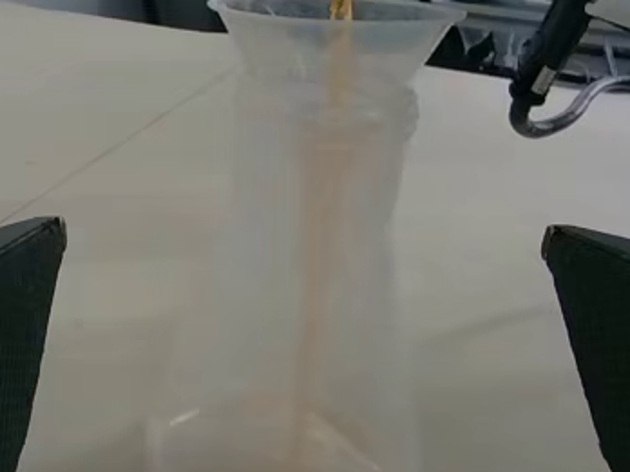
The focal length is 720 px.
Q1. I need to know: is the spot at 621,400 nearer the camera than the spot at 58,22 is? Answer yes or no.
A1. Yes.

Q2. Please give distance of the spot at 6,339 from the spot at 58,22. Answer in centimeters. Round it.
A2. Roughly 82 centimeters.

Q3. How far apart, point to point, are the spot at 612,422 and the spot at 189,431 (centimeters)? Round it.
A3. ~19 centimeters

Q4. What's the depth to the spot at 6,339 (centimeters)? Round it.
A4. About 8 centimeters.

Q5. Quick one: how much further out is the spot at 189,431 than the spot at 621,425 (centimeters)? Round it.
A5. I'd say 17 centimeters.

Q6. camera to the spot at 612,422 distance pls
Answer in centimeters. Round it.
A6. Close to 9 centimeters.

